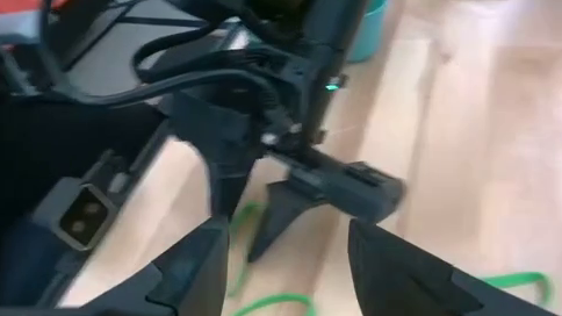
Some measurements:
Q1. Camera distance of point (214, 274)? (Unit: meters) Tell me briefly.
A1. Point (214, 274) lies at roughly 0.080 m from the camera.

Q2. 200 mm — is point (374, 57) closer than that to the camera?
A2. no

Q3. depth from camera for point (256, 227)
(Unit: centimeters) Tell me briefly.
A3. The z-distance from the camera to point (256, 227) is 29.2 cm.

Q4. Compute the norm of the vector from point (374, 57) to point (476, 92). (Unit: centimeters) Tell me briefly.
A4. The segment joining point (374, 57) and point (476, 92) has a length of 10.4 cm.

